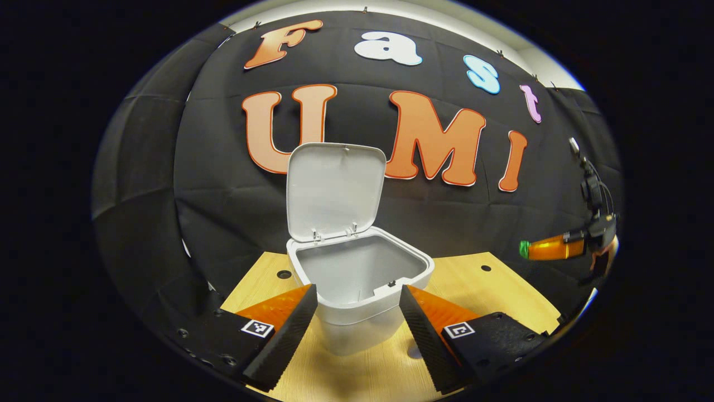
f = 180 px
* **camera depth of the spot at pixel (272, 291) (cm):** 48.6
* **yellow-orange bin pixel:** No yellow-orange bin in view
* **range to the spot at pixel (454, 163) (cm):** 54.4
